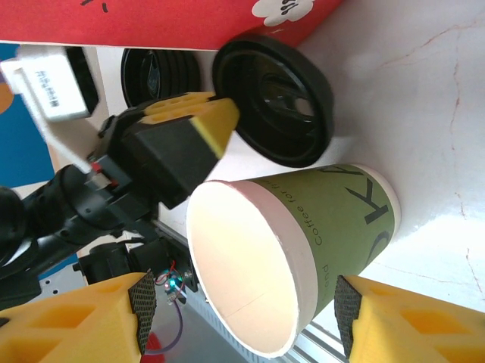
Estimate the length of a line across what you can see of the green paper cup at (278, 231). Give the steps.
Actual size ≈ 11.3 cm
Edge pixels: (210, 303), (341, 165)
Size in pixels = √((341 - 210)² + (303 - 165)²) = 190 px
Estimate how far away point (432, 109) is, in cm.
15.6
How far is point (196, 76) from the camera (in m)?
0.316
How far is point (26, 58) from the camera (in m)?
0.156
